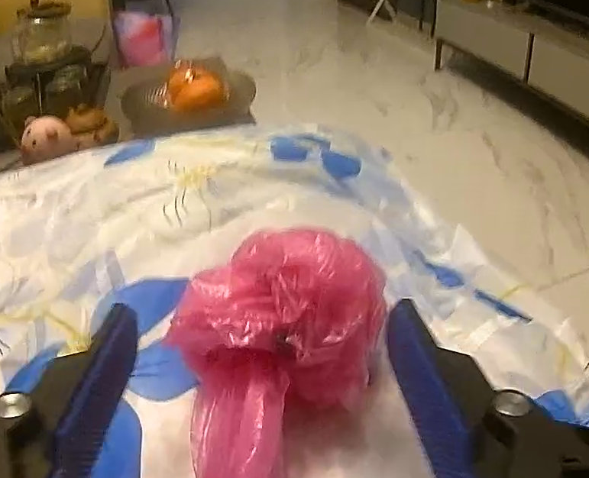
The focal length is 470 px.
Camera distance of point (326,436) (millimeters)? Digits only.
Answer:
134
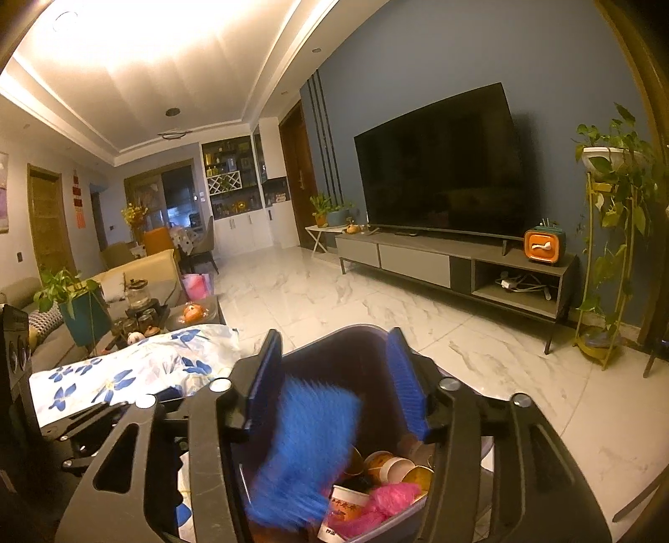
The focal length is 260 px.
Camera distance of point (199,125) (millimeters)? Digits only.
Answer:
3727
